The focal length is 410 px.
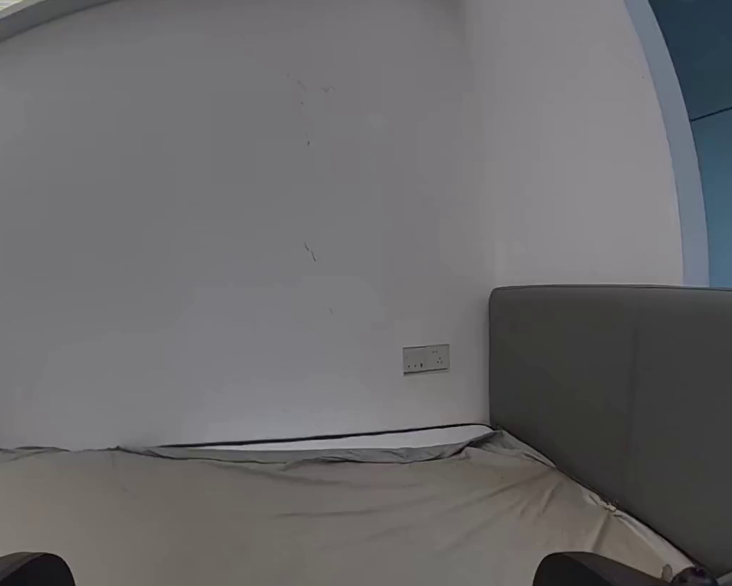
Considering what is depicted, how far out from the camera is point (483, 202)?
1.505 m

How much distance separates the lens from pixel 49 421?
1.185 m

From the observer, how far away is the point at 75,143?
122.3cm

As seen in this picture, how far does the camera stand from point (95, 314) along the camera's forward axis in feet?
4.056

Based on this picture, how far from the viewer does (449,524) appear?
0.775 meters

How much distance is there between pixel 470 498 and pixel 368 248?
2.854ft

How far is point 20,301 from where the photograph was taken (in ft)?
3.842

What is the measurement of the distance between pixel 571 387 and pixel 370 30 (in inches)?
56.62

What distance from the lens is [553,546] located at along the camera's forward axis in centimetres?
65.4

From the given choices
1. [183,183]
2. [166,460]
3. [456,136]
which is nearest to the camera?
[166,460]

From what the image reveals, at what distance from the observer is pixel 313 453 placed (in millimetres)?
1187

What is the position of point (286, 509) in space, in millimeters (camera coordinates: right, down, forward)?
(-180, 510, 854)

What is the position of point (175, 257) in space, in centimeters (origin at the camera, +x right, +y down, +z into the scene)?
(-64.5, -14.0, 129.6)

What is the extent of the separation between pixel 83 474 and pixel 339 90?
1.595 metres

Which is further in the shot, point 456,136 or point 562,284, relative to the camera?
point 456,136

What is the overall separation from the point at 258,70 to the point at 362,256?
79.4cm

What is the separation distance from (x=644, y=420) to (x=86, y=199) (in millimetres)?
1784

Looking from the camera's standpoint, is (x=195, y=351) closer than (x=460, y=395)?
Yes

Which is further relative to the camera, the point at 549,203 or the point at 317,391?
the point at 317,391

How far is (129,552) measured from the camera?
622mm

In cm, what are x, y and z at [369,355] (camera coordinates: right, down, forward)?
(1.3, 21.9, 142.4)

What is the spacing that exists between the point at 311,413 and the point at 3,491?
1094 millimetres

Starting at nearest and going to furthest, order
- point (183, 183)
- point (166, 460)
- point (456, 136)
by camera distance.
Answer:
point (166, 460) → point (183, 183) → point (456, 136)
